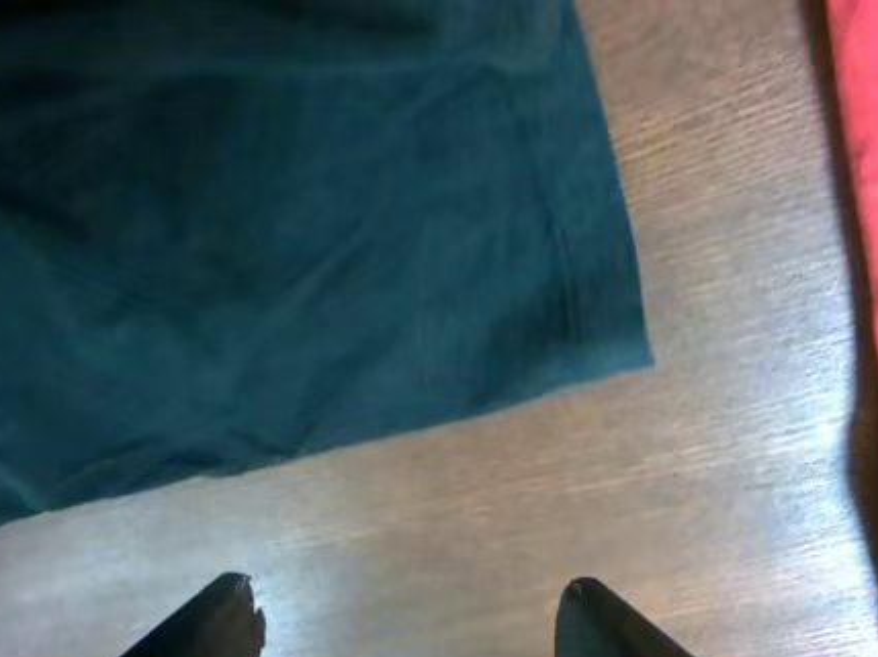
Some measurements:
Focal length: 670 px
gripper close to the cloth at (x=181, y=238): should it move right or left to back off?
Right.
robot gripper, avoid the cloth at (x=181, y=238): which vertical image direction?
Down.
